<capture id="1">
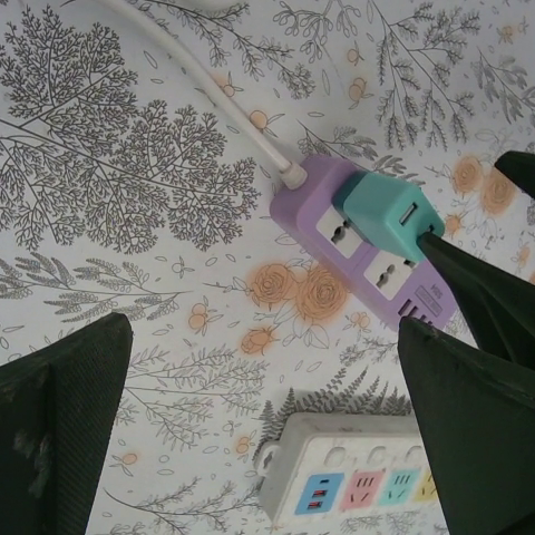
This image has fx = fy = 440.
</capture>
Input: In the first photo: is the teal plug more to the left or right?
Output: right
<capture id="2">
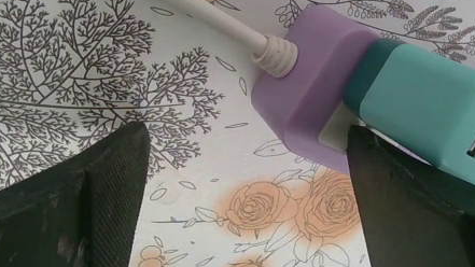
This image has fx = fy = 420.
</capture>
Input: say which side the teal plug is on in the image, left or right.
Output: right
